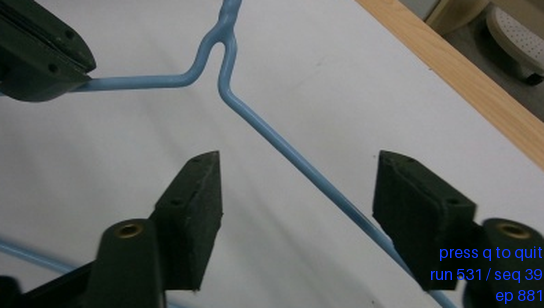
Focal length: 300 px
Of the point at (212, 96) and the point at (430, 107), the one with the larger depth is the point at (430, 107).
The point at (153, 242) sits 6.2 cm from the camera.
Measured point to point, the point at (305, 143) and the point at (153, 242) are 14.3 cm apart.
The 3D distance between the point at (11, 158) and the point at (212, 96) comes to 11.2 cm.
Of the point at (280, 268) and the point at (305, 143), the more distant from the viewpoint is the point at (305, 143).
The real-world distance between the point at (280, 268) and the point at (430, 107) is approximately 17.9 cm.
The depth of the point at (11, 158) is 15.1 cm.
